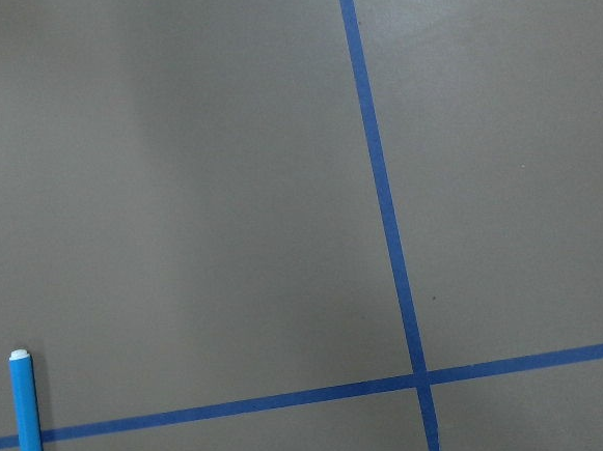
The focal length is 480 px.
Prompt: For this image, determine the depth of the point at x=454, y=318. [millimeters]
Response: Its depth is about 351 millimeters.

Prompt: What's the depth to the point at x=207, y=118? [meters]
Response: The depth is 0.384 meters.

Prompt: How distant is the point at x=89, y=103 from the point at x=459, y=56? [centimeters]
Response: Around 29.9 centimeters.

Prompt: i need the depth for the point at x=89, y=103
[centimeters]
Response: Maybe 40.2 centimeters.

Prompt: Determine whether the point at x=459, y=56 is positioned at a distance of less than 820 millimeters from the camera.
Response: yes

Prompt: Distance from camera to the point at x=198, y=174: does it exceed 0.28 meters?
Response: yes

